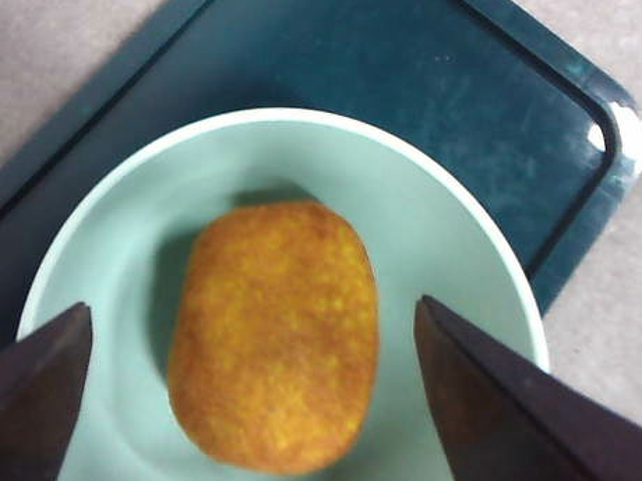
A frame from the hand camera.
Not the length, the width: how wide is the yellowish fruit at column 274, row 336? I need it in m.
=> 0.052 m
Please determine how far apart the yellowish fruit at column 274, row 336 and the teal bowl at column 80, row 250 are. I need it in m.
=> 0.052 m
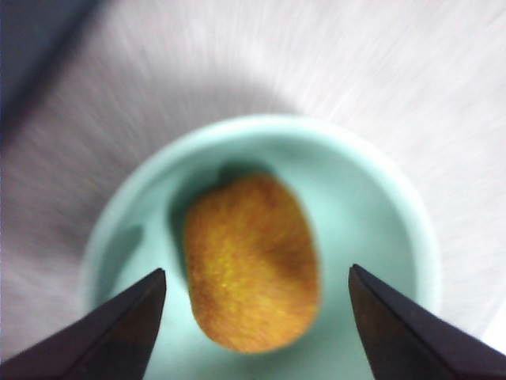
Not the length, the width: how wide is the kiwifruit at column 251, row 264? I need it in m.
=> 0.052 m
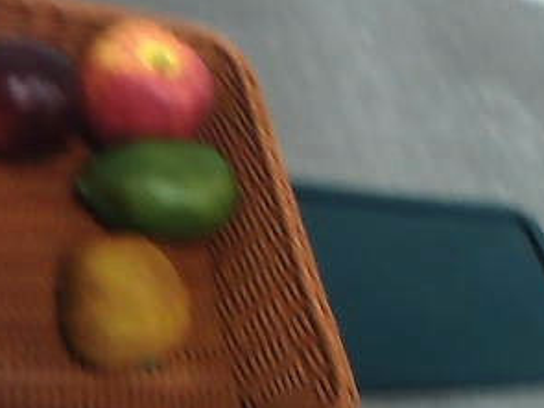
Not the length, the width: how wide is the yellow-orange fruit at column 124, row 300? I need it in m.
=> 0.059 m
